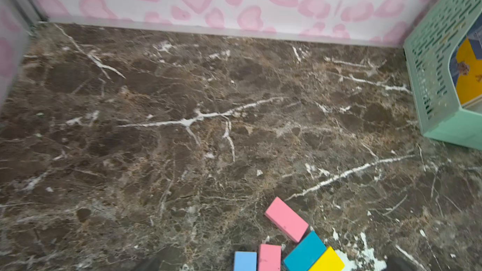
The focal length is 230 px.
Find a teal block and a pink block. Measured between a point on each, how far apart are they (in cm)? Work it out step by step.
Teal block: at (299, 261), depth ≈ 31.9 cm
Pink block: at (285, 218), depth ≈ 34.1 cm
Gap across the image ≈ 5.2 cm
Depth gap = 34.1 − 31.9 = 2.2 cm
Straight-line distance = √(gap across the image² + depth gap²) = √(5.2² + 2.2²) = 5.6 cm
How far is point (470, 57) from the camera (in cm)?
45.2
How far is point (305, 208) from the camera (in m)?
0.368
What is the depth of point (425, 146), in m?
0.472
